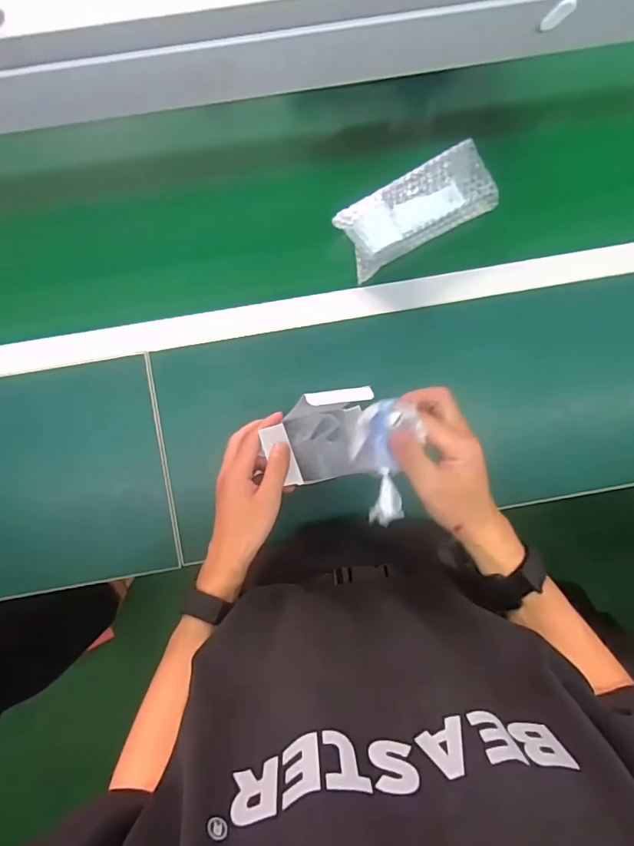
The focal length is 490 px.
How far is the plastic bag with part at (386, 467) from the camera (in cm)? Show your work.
Edge pixels: (401, 400), (369, 520)
Real span ≈ 9.5 cm
Span in pixels = √((401 - 369)² + (520 - 400)²) = 124 px
Distance from the camera = focal length × real span / span in pixels = 490 × 9.5 / 124 = 37.5 cm
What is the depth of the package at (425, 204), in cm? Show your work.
Edge pixels: (353, 247), (488, 169)
Real span ≈ 20.9 cm
Span in pixels = √((488 - 353)² + (247 - 169)²) = 156 px
Distance from the camera = focal length × real span / span in pixels = 490 × 20.9 / 156 = 65.6 cm
